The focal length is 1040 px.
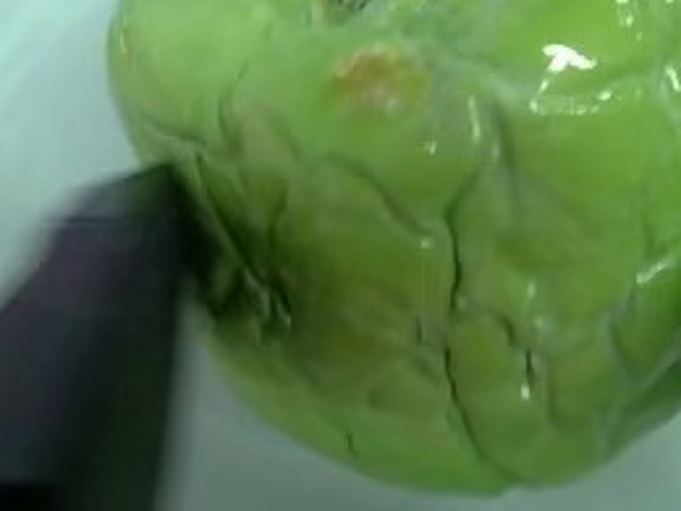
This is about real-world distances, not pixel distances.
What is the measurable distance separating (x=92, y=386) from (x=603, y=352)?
0.143 feet

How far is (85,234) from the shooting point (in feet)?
0.289

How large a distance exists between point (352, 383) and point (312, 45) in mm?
31

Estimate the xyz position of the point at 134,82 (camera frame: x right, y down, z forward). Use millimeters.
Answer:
(-19, -16, 97)

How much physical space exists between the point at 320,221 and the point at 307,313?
1.0 centimetres

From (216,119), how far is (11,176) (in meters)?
0.100

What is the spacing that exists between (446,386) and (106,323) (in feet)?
0.104

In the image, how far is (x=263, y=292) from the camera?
0.312 ft

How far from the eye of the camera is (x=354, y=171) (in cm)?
8.4

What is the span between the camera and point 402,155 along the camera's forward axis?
0.270 ft

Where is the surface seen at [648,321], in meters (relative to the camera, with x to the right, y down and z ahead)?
(0.027, 0.006, 0.091)

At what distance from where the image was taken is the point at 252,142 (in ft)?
0.287

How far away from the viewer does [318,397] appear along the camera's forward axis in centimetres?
10.0

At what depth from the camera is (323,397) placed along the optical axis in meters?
0.100

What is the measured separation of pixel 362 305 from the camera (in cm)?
9.0

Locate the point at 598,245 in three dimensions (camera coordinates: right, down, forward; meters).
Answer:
(0.021, -0.001, 0.085)

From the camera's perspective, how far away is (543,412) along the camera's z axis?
95 mm
